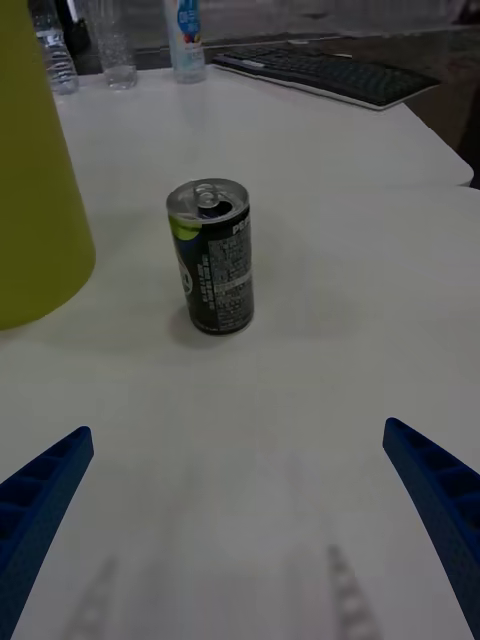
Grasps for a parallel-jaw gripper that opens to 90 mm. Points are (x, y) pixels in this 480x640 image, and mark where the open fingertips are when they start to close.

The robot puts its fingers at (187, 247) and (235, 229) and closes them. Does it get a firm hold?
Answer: No

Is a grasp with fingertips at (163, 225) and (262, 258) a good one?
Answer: Yes

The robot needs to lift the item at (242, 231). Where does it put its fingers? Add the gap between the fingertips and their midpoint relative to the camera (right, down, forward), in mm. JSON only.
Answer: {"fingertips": [[157, 245], [265, 232]], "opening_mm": 73, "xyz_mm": [-16, -57, 267]}

